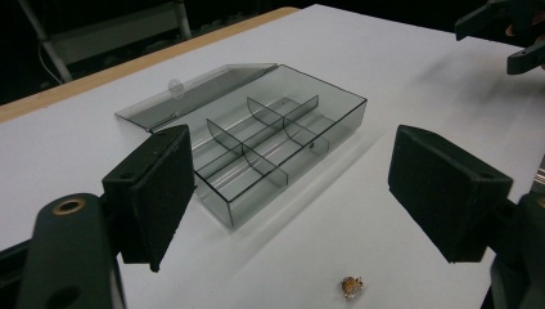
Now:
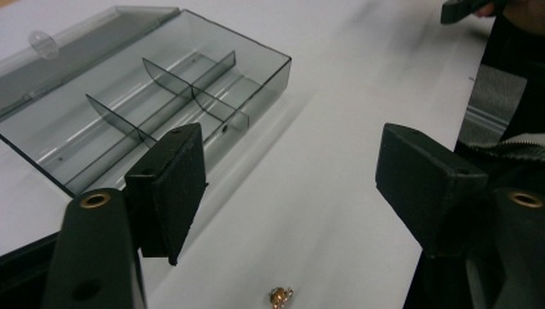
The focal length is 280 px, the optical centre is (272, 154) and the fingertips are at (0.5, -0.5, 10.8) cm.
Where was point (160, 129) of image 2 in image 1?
[257, 147]
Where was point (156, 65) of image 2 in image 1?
[257, 102]
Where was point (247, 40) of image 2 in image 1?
[330, 86]
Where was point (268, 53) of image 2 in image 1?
[347, 96]
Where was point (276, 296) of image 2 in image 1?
[347, 285]
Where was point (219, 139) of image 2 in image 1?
[300, 159]
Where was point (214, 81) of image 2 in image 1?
[299, 118]
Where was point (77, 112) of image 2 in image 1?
[198, 131]
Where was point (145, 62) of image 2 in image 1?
[249, 100]
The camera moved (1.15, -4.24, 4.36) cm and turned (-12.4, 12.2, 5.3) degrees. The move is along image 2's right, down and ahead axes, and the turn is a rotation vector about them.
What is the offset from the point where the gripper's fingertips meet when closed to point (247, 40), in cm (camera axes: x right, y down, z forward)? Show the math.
Match in image 1: (330, 86)
Lens distortion: small
With the camera's turn undone = (330, 86) rotated by (12.4, -12.2, -5.3) degrees = (262, 16)
Shift in y = 16 - 40 = -24 px
Pixels from centre = 16 - 154 = -138 px
Depth = (focal length * move down - pixels from centre * move ahead) / shift = (280 * (-4.24) - (-138) * 4.36) / (-24) = (-1187.2 - (-601.68)) / (-24) = -585.52 / (-24) = 24.4 cm
Right of the camera = (x - centre x) * depth / focal length = (247 - 272) * 24.4 / 280 = -2.2 cm
Down from the camera = (y - centre y) * depth / focal length = (40 - 154) * 24.4 / 280 = -9.9 cm
From the fingertips = (right, down, depth) - fingertips = (-2.2, -9.9, 24.4) - (0.5, -0.5, 10.8) = (-2.7, -9.4, 13.6) cm
Is that point where the fingertips would close? no
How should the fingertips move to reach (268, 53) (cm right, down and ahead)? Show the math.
Match in image 1: (347, 96)
Lens distortion: small
With the camera's turn undone = (347, 96) rotated by (12.4, -12.2, -5.3) degrees = (280, 27)
Shift in y = 27 - 53 = -26 px
Pixels from centre = 27 - 154 = -127 px
Depth = (focal length * move down - pixels from centre * move ahead) / shift = (280 * (-4.24) - (-127) * 4.36) / (-26) = (-1187.2 - (-553.72)) / (-26) = -633.48 / (-26) = 24.4 cm
Right of the camera = (x - centre x) * depth / focal length = (268 - 272) * 24.4 / 280 = -0.3 cm
Down from the camera = (y - centre y) * depth / focal length = (53 - 154) * 24.4 / 280 = -8.8 cm
From the fingertips = (right, down, depth) - fingertips = (-0.3, -8.8, 24.4) - (0.5, -0.5, 10.8) = (-0.8, -8.3, 13.6) cm
Is that point where the fingertips would close? no
